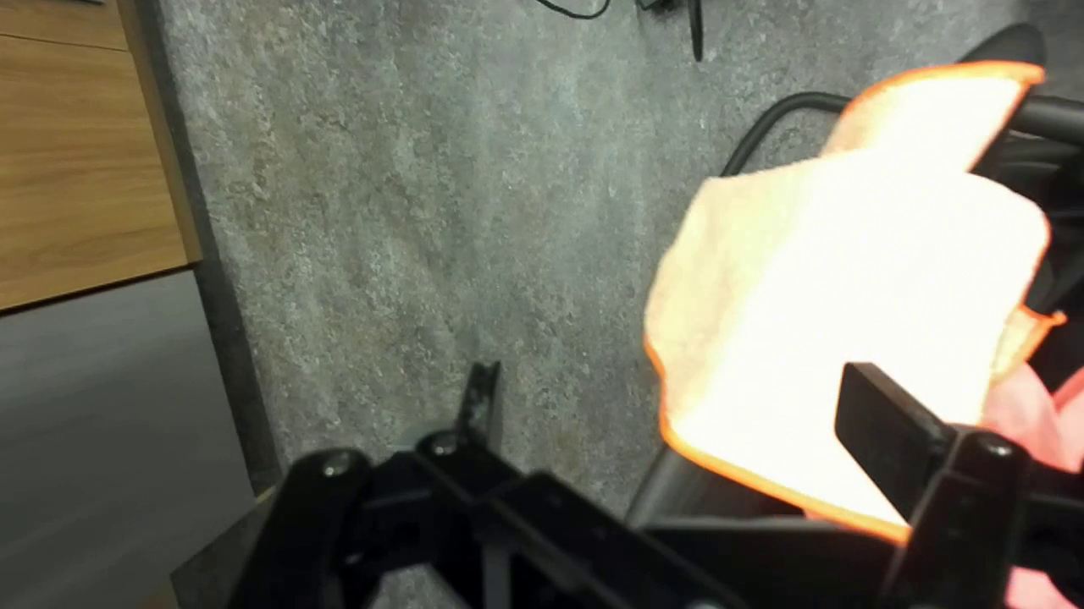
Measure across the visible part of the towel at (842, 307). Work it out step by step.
True size ≈ 18.5 cm
Edges: (722, 475), (1017, 65)
Size in the image = √((1017 − 722)² + (475 − 65)²) = 505 px
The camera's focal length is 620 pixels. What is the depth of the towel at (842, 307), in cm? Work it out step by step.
Depth = focal length × true size ÷ size in the image = 620 × 18.5 ÷ 505 = 22.7 cm
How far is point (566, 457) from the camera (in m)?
1.394
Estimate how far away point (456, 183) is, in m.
1.299
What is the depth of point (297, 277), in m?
1.488
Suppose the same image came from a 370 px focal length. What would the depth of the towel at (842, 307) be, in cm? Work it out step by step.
Depth = focal length × true size ÷ size in the image = 370 × 18.5 ÷ 505 = 13.6 cm
